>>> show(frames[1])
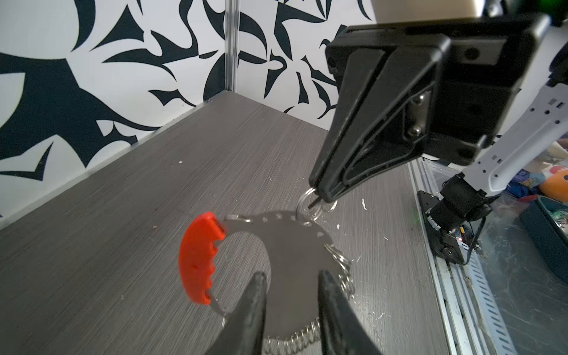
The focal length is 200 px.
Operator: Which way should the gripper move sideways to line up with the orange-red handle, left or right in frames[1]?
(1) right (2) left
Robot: (2)
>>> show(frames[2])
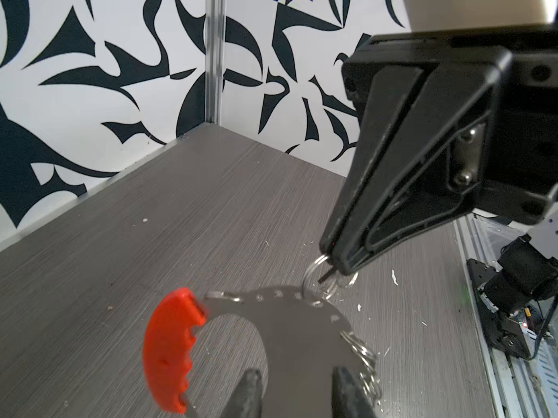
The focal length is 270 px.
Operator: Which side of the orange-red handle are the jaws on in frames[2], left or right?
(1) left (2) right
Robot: (2)
